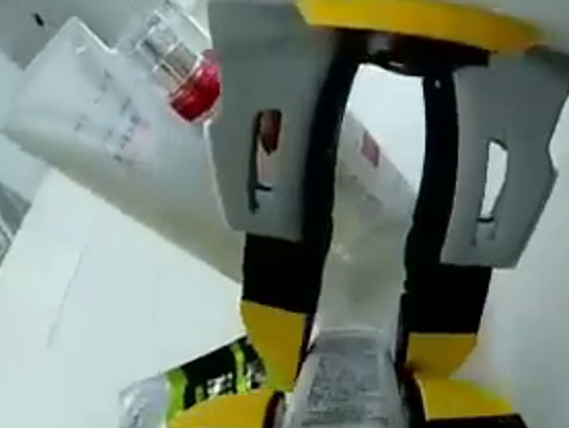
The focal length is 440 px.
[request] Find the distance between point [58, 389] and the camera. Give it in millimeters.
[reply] 397 millimeters.
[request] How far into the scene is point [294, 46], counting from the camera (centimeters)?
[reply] 9.2 centimeters.
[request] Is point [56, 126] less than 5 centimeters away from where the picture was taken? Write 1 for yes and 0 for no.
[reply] 0
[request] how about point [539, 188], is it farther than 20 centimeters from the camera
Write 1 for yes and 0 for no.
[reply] 0
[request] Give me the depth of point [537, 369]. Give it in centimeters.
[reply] 14.8 centimeters.
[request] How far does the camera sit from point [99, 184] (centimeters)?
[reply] 14.1 centimeters.
